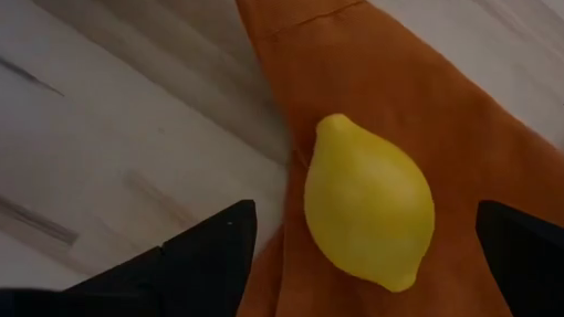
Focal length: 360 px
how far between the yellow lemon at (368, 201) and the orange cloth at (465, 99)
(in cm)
5.9 cm
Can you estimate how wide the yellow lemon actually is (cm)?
4.6 cm
